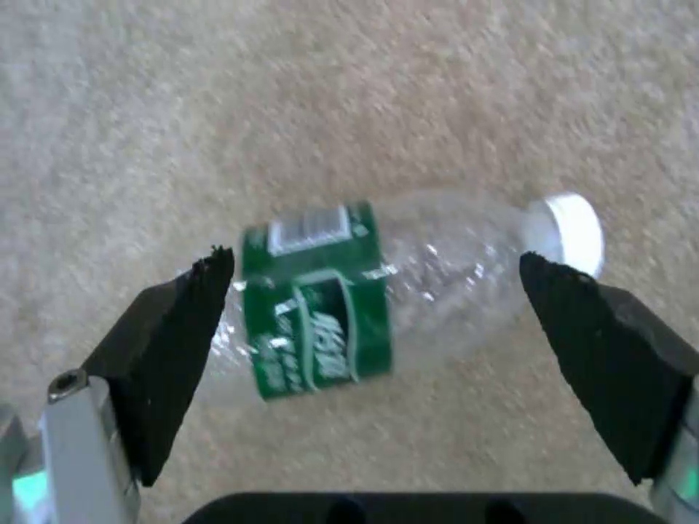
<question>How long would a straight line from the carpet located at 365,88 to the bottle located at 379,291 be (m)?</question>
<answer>0.092 m</answer>
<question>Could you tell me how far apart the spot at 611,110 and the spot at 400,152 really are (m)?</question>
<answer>0.105 m</answer>
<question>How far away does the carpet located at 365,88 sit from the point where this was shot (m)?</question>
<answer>0.183 m</answer>
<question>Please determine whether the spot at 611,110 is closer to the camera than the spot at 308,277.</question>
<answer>No</answer>
